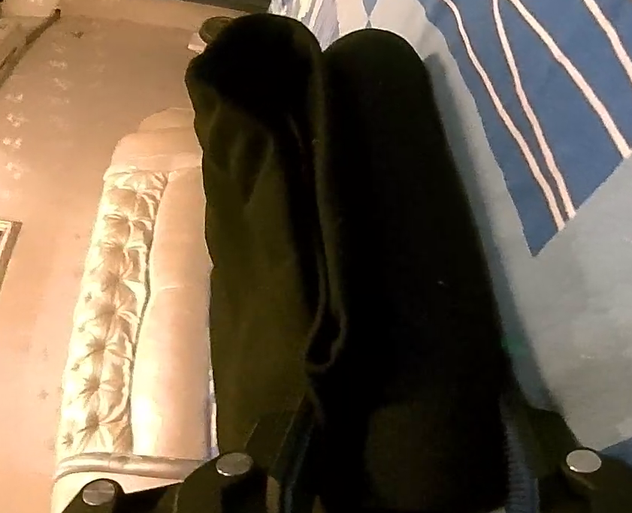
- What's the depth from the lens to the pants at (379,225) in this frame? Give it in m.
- 0.118 meters
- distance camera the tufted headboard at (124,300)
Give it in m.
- 1.635 meters
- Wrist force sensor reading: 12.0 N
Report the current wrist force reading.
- 12.0 N
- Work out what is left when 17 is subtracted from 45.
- Subtracting 17 from 45 leaves 28.
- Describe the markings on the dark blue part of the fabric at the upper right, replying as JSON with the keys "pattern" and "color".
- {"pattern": "stripes", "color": "white"}
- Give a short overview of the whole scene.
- A dark piece of folded cloth lies in the middle of the view, on or beside bedding patterned in blue and white. On the left is a pale, tufted padded piece of furniture. Dark gripper parts with round metal fasteners show along the bottom edge.
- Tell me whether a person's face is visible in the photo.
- No, there isn't one.
